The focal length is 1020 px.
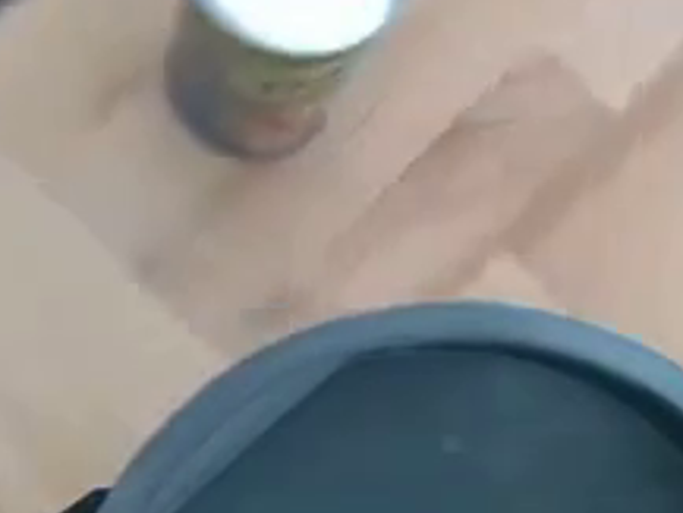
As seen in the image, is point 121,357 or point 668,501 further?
point 121,357

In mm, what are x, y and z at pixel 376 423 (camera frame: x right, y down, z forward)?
(3, 15, 90)

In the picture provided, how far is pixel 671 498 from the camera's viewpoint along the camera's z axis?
89 millimetres

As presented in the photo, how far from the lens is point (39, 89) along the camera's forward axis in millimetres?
385

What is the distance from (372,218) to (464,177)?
0.043 m

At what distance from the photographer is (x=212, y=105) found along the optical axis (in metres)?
0.363

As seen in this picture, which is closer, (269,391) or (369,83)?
(269,391)

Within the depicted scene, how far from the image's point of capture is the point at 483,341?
0.290 feet

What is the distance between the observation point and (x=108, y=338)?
0.225 meters

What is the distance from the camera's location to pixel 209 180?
394mm

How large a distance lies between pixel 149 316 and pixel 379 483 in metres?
0.147

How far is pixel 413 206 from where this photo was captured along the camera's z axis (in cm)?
41.3

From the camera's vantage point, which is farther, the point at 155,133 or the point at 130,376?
the point at 155,133

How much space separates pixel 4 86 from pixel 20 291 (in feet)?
0.599

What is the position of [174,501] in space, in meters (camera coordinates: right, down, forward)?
(-0.014, 0.021, 0.086)

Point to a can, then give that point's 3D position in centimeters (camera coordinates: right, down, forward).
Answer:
(262,26), at (-2.3, -6.7, 30.8)

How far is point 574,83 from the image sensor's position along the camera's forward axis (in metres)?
0.443

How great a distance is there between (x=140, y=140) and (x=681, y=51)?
9.46 inches
